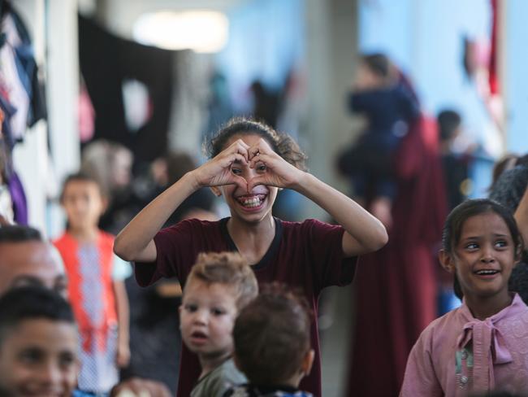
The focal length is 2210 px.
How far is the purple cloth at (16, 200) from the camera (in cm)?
846.7
